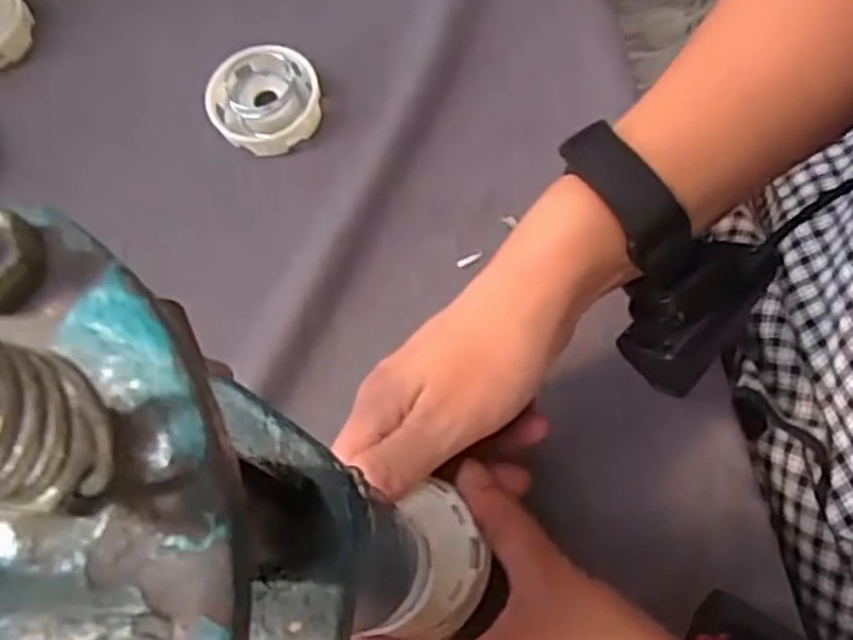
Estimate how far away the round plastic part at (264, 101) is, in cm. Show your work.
Opposite edges: (204, 99), (323, 99)
Physical span ≈ 6.8 cm
Apparent span = 323 − 204 = 119 px
Focal length ≈ 810 px
Depth = focal length × physical span / apparent span = 810 × 6.8 / 119 = 46.3 cm
